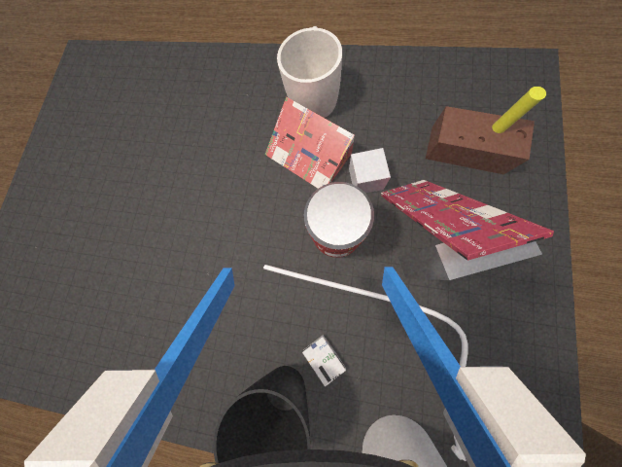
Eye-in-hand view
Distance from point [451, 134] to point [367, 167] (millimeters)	122
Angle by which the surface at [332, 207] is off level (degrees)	0
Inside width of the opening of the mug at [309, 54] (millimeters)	81
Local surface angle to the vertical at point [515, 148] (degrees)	90
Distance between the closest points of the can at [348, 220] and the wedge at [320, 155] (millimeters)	33
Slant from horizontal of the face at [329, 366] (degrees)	0
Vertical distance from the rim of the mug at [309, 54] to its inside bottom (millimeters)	80
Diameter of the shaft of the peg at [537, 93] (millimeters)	17
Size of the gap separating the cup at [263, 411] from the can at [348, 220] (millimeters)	145
